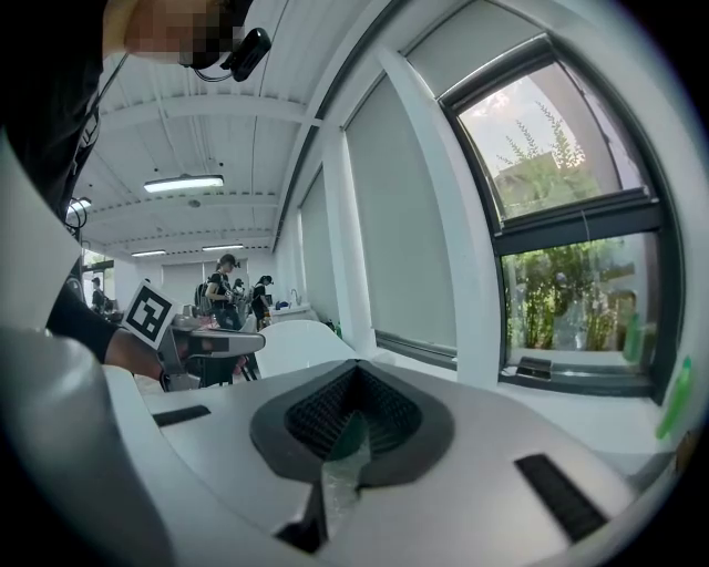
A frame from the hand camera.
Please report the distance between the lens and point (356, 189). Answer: About 1243 mm from the camera.
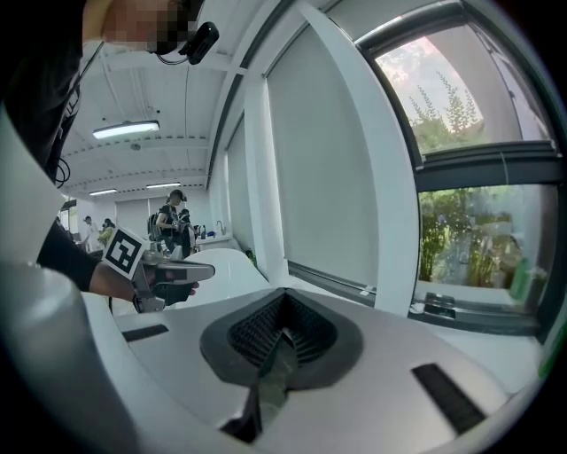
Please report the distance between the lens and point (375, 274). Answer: About 465 mm from the camera.
